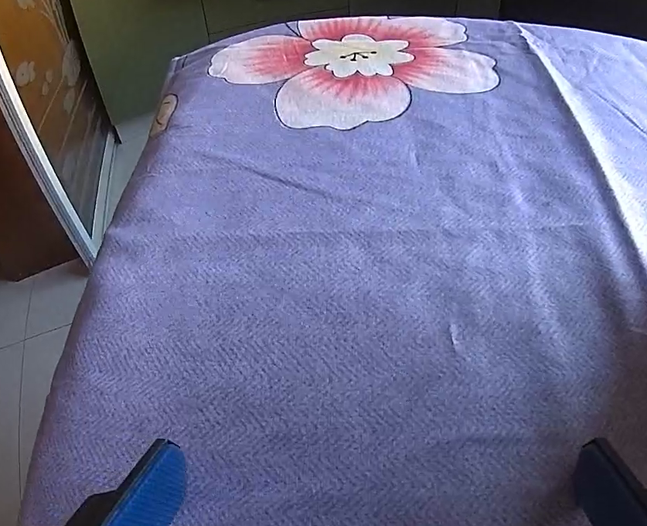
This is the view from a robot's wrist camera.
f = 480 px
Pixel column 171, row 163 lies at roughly 8.1 inches from the camera.
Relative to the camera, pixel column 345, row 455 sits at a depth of 4.4 inches.
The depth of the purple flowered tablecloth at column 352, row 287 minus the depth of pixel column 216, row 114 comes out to -3.3 inches.
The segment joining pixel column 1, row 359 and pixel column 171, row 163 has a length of 46.9 inches.
